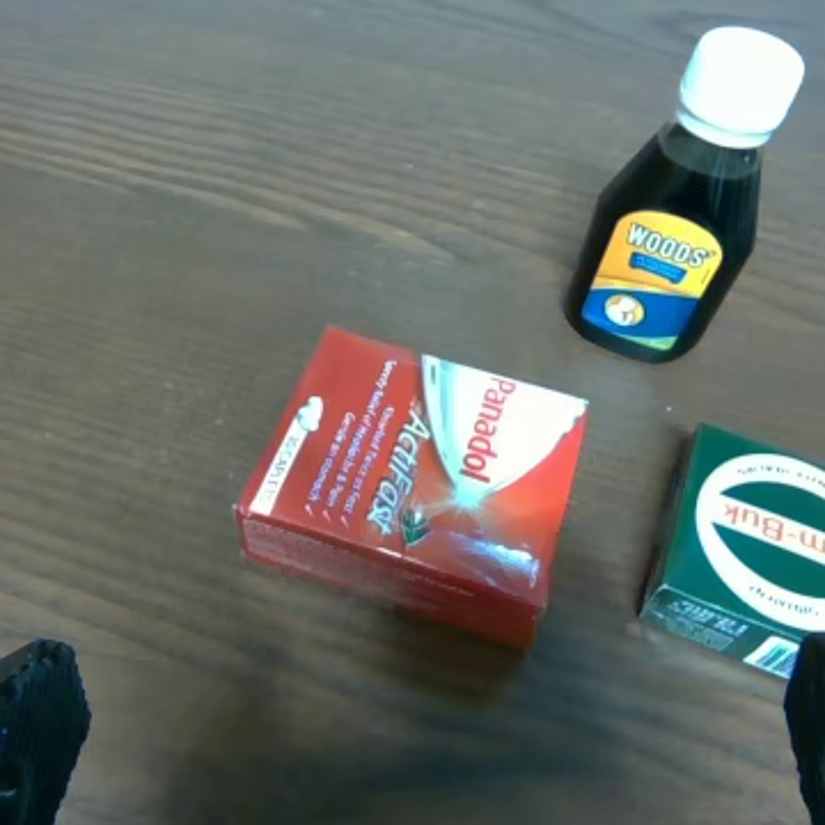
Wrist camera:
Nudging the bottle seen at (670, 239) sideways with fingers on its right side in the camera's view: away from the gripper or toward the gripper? toward the gripper
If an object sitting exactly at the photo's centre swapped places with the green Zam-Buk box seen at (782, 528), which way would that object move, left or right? right
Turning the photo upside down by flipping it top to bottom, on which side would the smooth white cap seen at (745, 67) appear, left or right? right
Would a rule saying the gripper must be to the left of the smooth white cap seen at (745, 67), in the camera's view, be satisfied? yes
